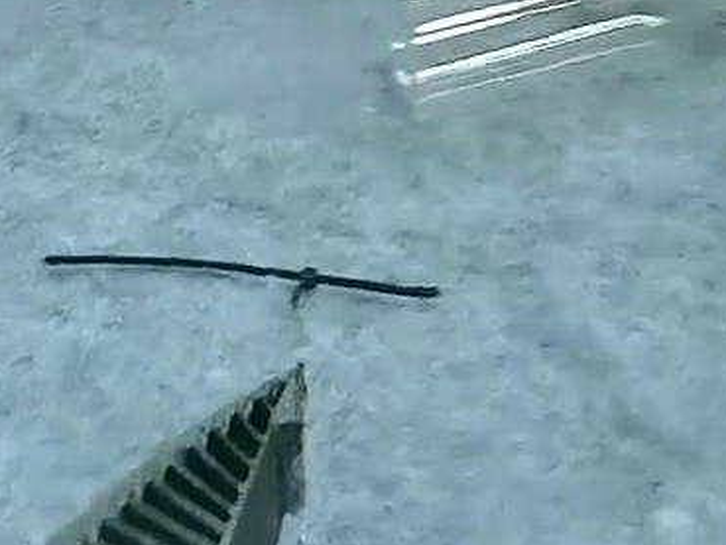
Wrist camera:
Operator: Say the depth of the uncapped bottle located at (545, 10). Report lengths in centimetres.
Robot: I'd estimate 28.2 centimetres.
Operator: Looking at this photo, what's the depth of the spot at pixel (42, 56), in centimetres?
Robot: Maybe 29.5 centimetres.
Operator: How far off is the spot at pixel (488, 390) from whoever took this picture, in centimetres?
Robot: The camera is 21.1 centimetres from the spot at pixel (488, 390).
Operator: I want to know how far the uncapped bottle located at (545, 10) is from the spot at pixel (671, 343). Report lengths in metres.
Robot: Looks like 0.121 metres.
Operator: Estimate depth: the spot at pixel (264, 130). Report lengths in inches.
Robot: I'd say 10.5 inches.
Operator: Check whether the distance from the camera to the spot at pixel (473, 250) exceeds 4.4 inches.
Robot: yes
